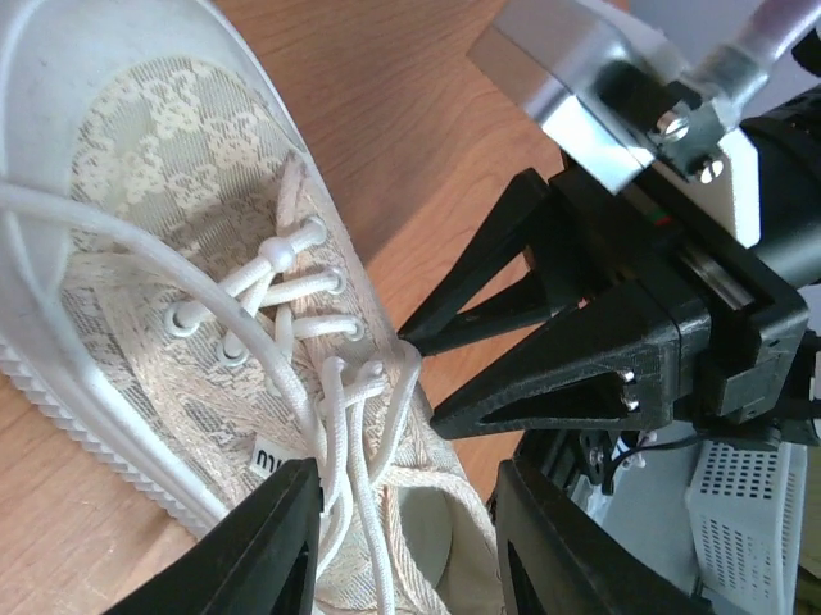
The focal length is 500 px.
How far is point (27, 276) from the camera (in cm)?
10.4
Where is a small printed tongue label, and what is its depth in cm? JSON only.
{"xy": [270, 455], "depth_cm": 13.4}
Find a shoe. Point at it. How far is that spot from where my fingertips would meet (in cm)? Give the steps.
Where the fingertips would meet: pixel (409, 490), depth ≈ 9.5 cm
Shoe: pixel (160, 178), depth ≈ 13.0 cm
Forward = object depth - fingertip depth = 13.0 - 9.5 = 3.5 cm
Right of the fingertips ≈ -6.5 cm
Down from the fingertips ≈ -6.9 cm
Distance = sqrt(forward^2 + right^2 + down^2) = sqrt(3.5^2 + (-6.5)^2 + (-6.9)^2) = 10.1 cm
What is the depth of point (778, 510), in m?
0.58
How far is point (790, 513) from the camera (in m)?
0.69
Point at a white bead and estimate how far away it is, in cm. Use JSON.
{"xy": [277, 250], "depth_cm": 13.3}
